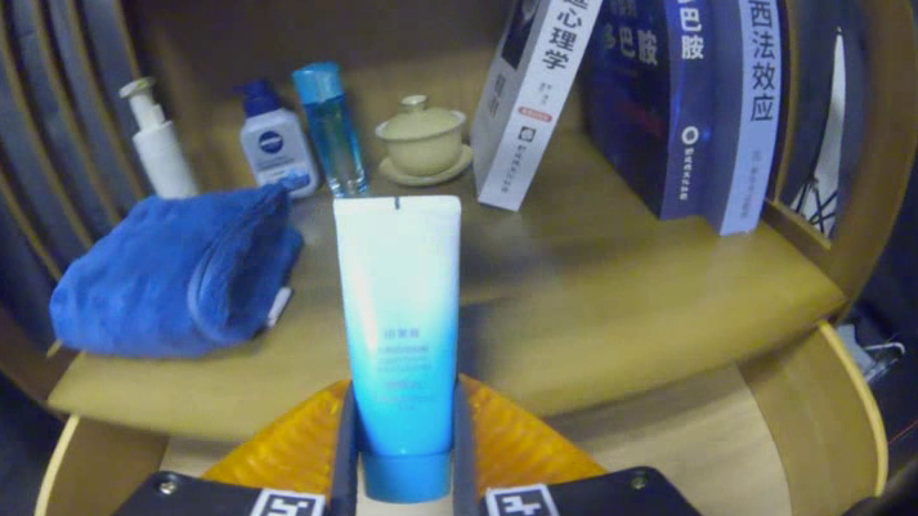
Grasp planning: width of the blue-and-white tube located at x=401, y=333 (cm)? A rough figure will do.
3 cm
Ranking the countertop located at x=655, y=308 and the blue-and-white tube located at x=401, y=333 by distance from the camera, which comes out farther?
the countertop
